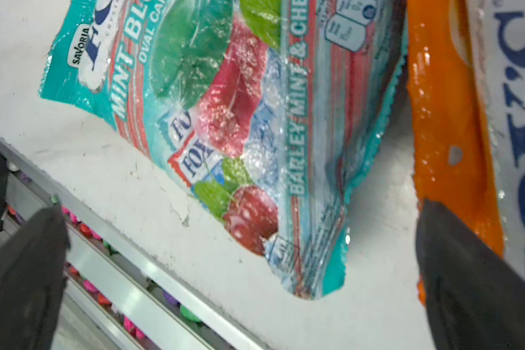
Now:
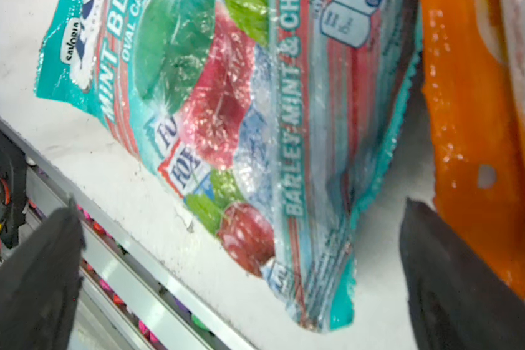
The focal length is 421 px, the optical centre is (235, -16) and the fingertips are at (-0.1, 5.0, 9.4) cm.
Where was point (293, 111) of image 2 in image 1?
[299, 105]
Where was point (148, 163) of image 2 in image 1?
[157, 156]
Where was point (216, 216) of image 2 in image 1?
[224, 199]
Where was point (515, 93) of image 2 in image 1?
[478, 88]
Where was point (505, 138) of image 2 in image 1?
[470, 124]
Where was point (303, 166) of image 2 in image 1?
[306, 151]
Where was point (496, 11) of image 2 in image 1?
[464, 24]
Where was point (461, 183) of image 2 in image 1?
[434, 162]
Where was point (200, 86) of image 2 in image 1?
[215, 84]
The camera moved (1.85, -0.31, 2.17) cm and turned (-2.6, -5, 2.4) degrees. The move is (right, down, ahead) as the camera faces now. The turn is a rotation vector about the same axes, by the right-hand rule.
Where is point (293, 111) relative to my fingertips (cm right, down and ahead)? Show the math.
Same point in image 1: (299, 105)
Lens distortion: small
With the camera's turn undone = (299, 105) rotated by (2.6, 5, -2.4) degrees = (341, 83)
Parallax in x = 341 − 293 = 48 px
Pixels from centre = 341 − 235 = 106 px
Depth = (focal length × move right − pixels from centre × move ahead) ÷ parallax = (421 × 1.85 − 106 × 2.17) ÷ 48 = (778.85 − 230.02) ÷ 48 = 548.83 ÷ 48 = 11.4 cm
Right of the camera ≈ 1.6 cm
Down from the camera ≈ 3.2 cm
Offset = (right, down, depth) − fingertips = (1.6, 3.2, 11.4) − (-0.1, 5.0, 9.4) = (1.7, -1.8, 2.0) cm
If I closed now, would that point be between the fingertips? no
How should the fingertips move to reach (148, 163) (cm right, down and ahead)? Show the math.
Same point in image 1: (157, 156)
Lens distortion: small
With the camera's turn undone = (157, 156) rotated by (2.6, 5, -2.4) degrees = (202, 135)
Parallax in x = 202 − 148 = 54 px
Pixels from centre = 202 − 235 = -33 px
Depth = (focal length × move right − pixels from centre × move ahead) ÷ parallax = (421 × 1.85 − (-33) × 2.17) ÷ 54 = (778.85 − (-71.61)) ÷ 54 = 850.46 ÷ 54 = 15.7 cm
Right of the camera ≈ -3.3 cm
Down from the camera ≈ 6.3 cm
Offset = (right, down, depth) − fingertips = (-3.3, 6.3, 15.7) − (-0.1, 5.0, 9.4) = (-3.2, 1.3, 6.3) cm
If I closed now, would that point be between the fingertips? no
